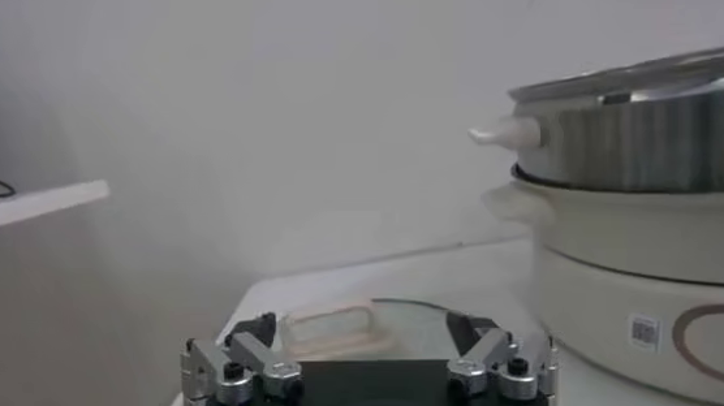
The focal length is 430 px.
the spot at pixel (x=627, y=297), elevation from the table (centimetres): 7.4
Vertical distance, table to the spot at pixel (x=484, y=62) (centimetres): 26.0
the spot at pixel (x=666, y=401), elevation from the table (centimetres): 0.0
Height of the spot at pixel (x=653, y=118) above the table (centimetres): 19.4
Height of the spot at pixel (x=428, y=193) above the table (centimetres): 9.1
